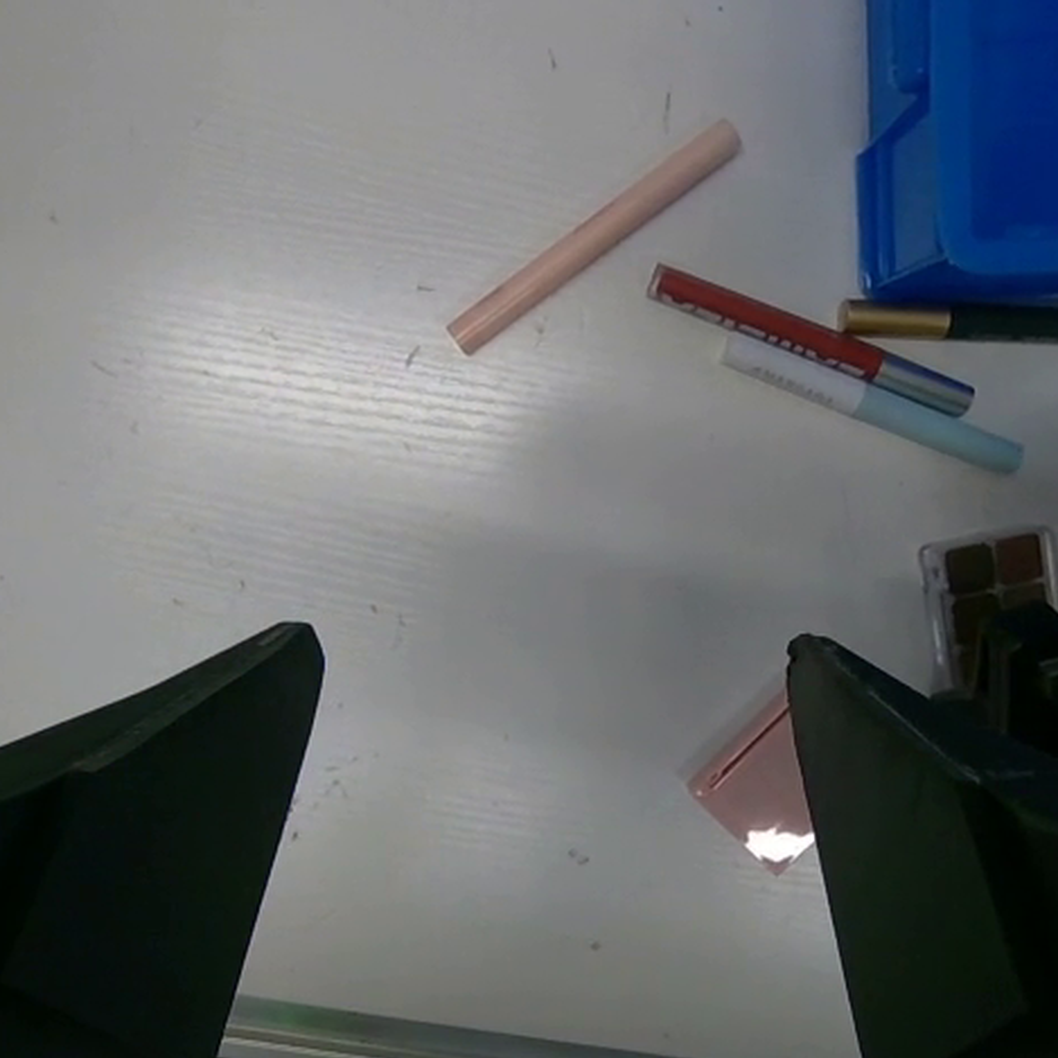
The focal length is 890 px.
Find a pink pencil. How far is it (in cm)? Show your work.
Location: (711, 147)
Endpoints: (455, 341), (735, 131)
Apparent size = √((735 - 455)² + (341 - 131)²) = 350 px
Real size ≈ 13.0 cm
Depth = focal length · real size / apparent size = 890 · 13.0 / 350 = 33.1 cm
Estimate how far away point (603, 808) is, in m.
0.360
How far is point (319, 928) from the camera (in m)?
0.361
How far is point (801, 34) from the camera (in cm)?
33.0
